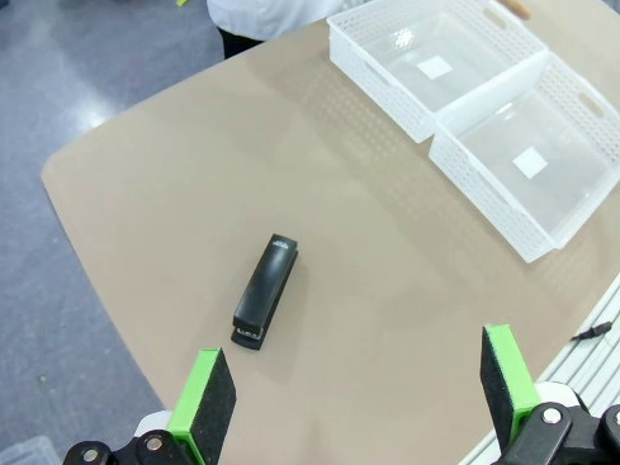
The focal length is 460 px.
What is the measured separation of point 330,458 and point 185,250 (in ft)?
0.901

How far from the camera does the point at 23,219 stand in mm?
1483

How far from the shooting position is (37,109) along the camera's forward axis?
1.714 m

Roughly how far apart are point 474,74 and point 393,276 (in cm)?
38.0

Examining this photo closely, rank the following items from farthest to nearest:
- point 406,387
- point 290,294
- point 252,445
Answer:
point 290,294 > point 406,387 > point 252,445

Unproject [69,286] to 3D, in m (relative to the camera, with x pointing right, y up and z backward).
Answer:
(-0.805, -0.186, -1.390)

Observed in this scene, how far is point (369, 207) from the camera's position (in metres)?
0.552

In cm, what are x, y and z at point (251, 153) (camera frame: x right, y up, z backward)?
(-7.3, 9.9, -57.1)

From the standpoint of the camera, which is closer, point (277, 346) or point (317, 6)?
point (277, 346)

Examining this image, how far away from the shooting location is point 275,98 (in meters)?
0.615

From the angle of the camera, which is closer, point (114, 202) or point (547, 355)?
point (547, 355)

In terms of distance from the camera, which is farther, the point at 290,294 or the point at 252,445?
the point at 290,294

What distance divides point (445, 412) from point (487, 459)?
0.612 ft

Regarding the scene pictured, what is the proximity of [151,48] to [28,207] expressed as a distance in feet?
2.974

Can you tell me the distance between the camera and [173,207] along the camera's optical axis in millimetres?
531

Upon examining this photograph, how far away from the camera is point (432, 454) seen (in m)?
0.431

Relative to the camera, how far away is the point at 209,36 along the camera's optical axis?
76.56 inches

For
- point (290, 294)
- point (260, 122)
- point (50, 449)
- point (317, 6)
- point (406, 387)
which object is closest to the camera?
point (406, 387)

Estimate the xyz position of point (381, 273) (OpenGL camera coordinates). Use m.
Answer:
(0.080, -0.046, -0.516)

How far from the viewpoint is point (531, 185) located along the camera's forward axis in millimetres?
585

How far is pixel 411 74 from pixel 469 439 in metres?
0.510

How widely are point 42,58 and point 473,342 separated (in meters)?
2.231

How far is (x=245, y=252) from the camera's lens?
513 mm
